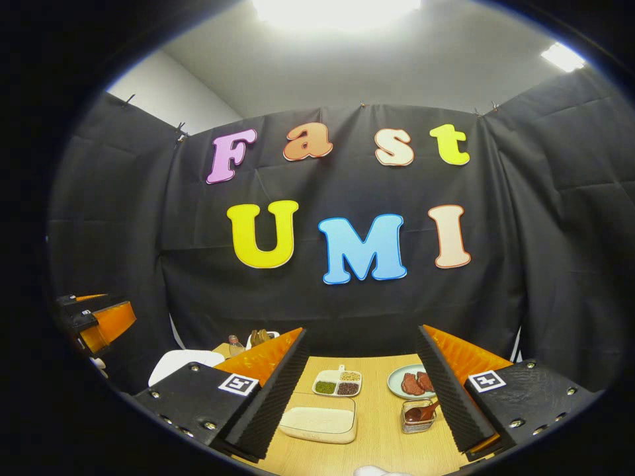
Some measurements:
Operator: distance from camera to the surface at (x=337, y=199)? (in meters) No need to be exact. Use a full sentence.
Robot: The surface at (x=337, y=199) sits 0.91 m from the camera.
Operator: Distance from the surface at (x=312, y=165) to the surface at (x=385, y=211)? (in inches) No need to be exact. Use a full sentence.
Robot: The surface at (x=385, y=211) and the surface at (x=312, y=165) are 16 in apart.
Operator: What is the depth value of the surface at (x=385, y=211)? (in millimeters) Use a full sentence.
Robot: The camera is separated from the surface at (x=385, y=211) by 873 mm.
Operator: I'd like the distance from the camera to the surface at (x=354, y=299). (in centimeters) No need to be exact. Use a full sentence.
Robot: The surface at (x=354, y=299) has a depth from the camera of 85 cm.
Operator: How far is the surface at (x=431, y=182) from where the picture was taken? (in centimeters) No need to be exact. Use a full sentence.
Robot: From the lens, the surface at (x=431, y=182) is about 86 cm away.
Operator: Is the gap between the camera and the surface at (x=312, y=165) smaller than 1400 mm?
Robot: yes
